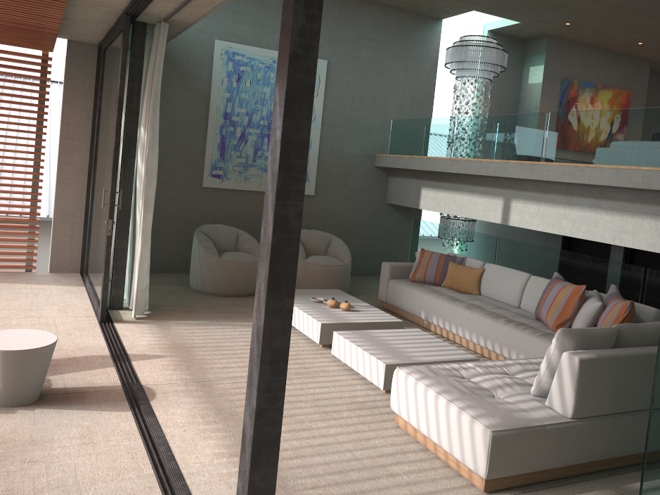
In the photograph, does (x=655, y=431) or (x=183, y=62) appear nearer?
(x=655, y=431)

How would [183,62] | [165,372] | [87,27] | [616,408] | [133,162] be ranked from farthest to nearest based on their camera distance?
[183,62]
[87,27]
[133,162]
[165,372]
[616,408]

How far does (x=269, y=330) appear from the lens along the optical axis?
248 cm

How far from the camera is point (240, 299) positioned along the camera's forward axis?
7519mm

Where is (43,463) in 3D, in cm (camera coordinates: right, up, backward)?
(-151, -113, -341)

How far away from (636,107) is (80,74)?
383 inches

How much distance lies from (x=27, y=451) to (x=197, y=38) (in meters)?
6.27

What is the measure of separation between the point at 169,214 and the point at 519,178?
4.67 m

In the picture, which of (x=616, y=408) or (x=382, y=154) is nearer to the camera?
(x=616, y=408)

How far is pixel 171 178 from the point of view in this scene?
8529 millimetres

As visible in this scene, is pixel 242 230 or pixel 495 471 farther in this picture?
pixel 242 230

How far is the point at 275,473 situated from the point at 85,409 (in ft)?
6.69

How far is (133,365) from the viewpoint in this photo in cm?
492

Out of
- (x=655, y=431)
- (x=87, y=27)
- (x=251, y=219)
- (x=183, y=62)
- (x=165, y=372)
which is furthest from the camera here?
(x=251, y=219)

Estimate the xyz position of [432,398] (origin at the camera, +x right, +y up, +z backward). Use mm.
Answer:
(622, -909, -3837)

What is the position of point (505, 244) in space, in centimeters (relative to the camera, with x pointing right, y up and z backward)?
(234, 4, -828)

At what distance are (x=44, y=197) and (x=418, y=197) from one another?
6615mm

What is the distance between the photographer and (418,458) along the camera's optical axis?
12.6 feet

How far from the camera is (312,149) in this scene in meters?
9.32

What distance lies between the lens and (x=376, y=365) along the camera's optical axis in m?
4.88

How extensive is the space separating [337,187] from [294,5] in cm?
734

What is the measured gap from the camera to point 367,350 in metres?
5.07

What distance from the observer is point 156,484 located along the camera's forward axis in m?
3.30
